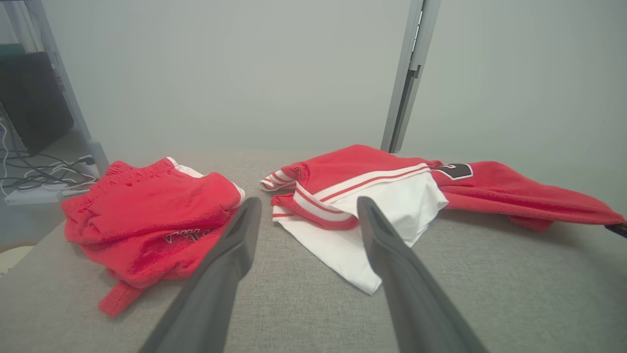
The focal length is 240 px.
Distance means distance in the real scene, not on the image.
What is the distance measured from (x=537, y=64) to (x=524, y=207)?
634 millimetres

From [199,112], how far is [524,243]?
77.9 centimetres

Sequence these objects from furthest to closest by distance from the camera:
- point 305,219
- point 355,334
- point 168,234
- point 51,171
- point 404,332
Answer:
1. point 51,171
2. point 305,219
3. point 168,234
4. point 355,334
5. point 404,332

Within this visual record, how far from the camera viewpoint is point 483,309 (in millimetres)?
189

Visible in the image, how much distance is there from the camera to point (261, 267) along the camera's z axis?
0.215 meters

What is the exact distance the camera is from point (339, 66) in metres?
0.655

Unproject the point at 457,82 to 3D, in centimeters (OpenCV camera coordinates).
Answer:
(41.0, -24.1, 66.9)

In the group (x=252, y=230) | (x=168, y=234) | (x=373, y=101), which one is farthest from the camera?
(x=373, y=101)

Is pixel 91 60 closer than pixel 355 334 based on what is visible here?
No

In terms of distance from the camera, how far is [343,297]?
194mm

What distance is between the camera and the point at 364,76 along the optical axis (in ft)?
2.187

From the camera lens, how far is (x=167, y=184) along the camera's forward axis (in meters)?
0.231

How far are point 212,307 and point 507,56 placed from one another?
86.1 centimetres

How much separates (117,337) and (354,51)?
27.06 inches

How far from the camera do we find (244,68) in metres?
0.661

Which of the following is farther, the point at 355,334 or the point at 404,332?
the point at 355,334

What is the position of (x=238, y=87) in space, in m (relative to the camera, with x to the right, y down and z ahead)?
(-0.208, -0.231, 0.686)

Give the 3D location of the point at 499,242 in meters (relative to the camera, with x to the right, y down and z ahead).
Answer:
(0.199, 0.079, 0.248)

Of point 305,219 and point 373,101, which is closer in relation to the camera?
point 305,219

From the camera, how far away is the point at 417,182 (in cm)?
26.8

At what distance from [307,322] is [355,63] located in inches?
24.81

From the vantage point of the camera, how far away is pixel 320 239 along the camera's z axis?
0.793 feet

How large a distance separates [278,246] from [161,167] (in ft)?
0.624
